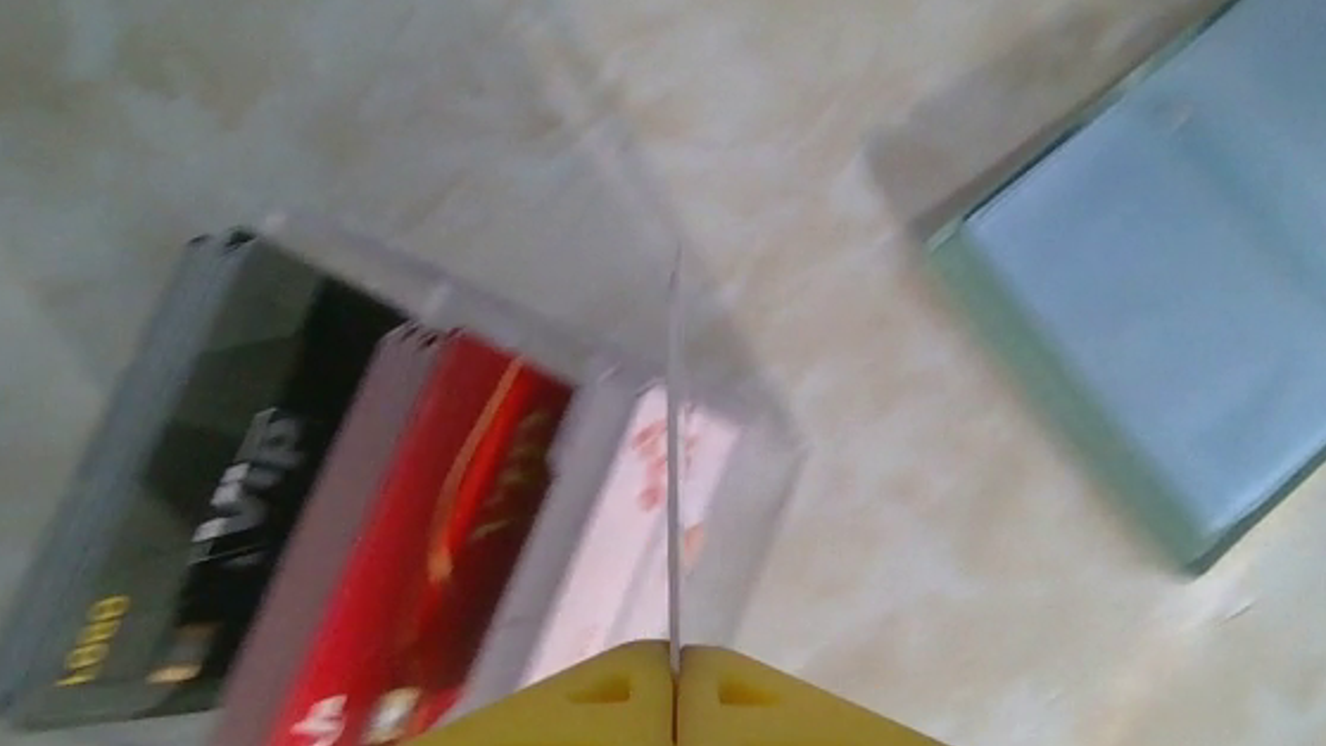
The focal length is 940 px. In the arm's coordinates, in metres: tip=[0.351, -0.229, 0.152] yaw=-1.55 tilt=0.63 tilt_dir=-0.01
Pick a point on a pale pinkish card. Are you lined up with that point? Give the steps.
Pale pinkish card: at (626, 561)
Going straight down, the gripper lands at: (662, 599)
Gap right in the picture ≈ -0.008 m
Gap up in the picture ≈ 0.009 m
Picture right, in the arm's axes = (cos(yaw), sin(yaw)) = (cos(-1.55), sin(-1.55)) = (0.021, -1.000)
Picture up, in the arm's axes = (-sin(yaw), cos(yaw)) = (1.000, 0.021)
Move = gap right × picture right + gap up × picture up = -0.008 × (0.021, -1.000) + 0.009 × (1.000, 0.021) = (0.009, 0.008) m
Target = tip + move = (0.351, -0.229) + (0.009, 0.008) = (0.360, -0.221) m
Length of the move = √(0.009² + 0.008²) = 0.012 m
Lined up (within 0.02 m)? 0.012 < 0.02, so yes
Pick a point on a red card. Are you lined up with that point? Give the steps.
Red card: at (414, 561)
Going straight down, the gripper lands at: (662, 599)
Gap right in the picture ≈ -0.047 m
Gap up in the picture ≈ 0.009 m
Picture right, in the arm's axes = (cos(yaw), sin(yaw)) = (cos(-1.55), sin(-1.55)) = (0.021, -1.000)
Picture up, in the arm's axes = (-sin(yaw), cos(yaw)) = (1.000, 0.021)
Move = gap right × picture right + gap up × picture up = -0.047 × (0.021, -1.000) + 0.009 × (1.000, 0.021) = (0.008, 0.047) m
Target = tip + move = (0.351, -0.229) + (0.008, 0.047) = (0.359, -0.182) m
Length of the move = √(0.008² + 0.047²) = 0.048 m
Lined up (within 0.02 m)? 0.048 ≥ 0.02, so no
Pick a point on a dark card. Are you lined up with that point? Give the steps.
Dark card: at (212, 466)
Going straight down, the gripper lands at: (662, 599)
Gap right in the picture ≈ -0.080 m
Gap up in the picture ≈ 0.026 m
Picture right, in the arm's axes = (cos(yaw), sin(yaw)) = (cos(-1.55), sin(-1.55)) = (0.021, -1.000)
Picture up, in the arm's axes = (-sin(yaw), cos(yaw)) = (1.000, 0.021)
Move = gap right × picture right + gap up × picture up = -0.080 × (0.021, -1.000) + 0.026 × (1.000, 0.021) = (0.024, 0.081) m
Target = tip + move = (0.351, -0.229) + (0.024, 0.081) = (0.375, -0.148) m
Length of the move = √(0.024² + 0.081²) = 0.084 m
Lined up (within 0.02 m)? 0.084 ≥ 0.02, so no
